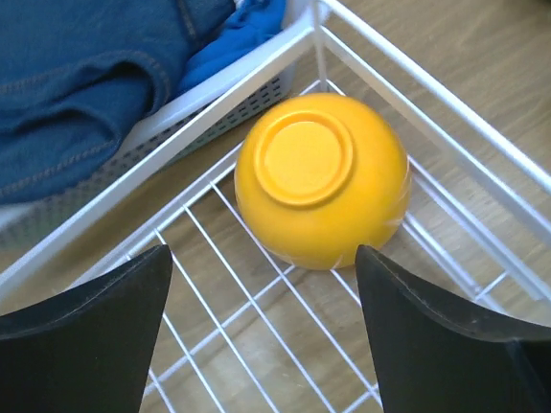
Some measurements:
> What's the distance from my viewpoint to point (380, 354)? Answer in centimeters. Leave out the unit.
12.0
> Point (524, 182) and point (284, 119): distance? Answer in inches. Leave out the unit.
7.6
